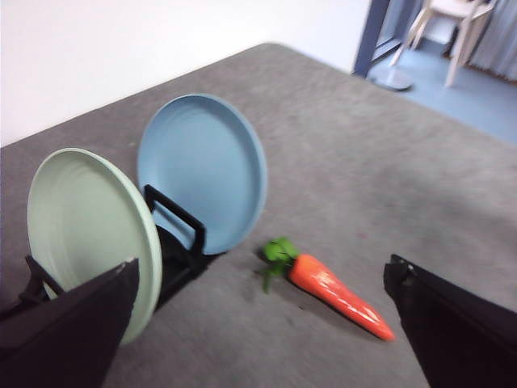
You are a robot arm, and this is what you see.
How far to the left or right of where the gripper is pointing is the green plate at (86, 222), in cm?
left by 19.4

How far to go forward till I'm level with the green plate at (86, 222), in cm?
25.0

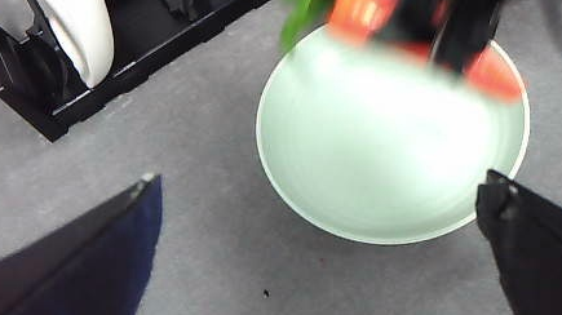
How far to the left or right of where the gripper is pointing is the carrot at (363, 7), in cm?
right by 2.0

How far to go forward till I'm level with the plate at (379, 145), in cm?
28.5

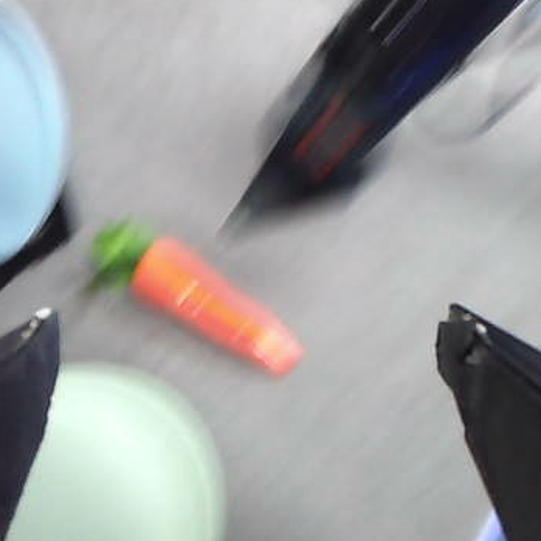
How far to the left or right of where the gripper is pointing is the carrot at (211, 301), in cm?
left by 3.0

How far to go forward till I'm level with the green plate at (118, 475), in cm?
24.0

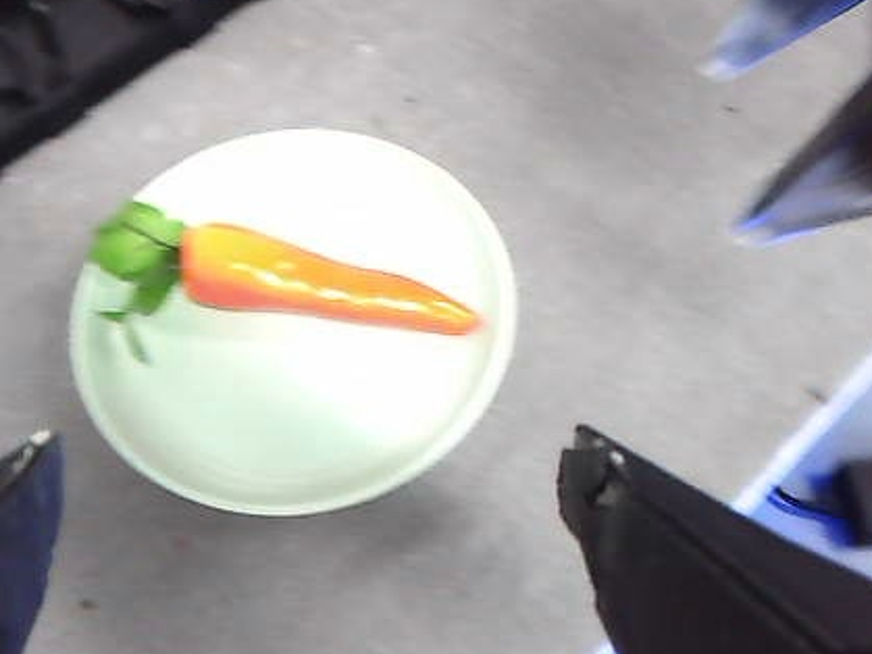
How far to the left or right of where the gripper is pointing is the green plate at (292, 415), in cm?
left by 1.0

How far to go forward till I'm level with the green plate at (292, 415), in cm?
26.4

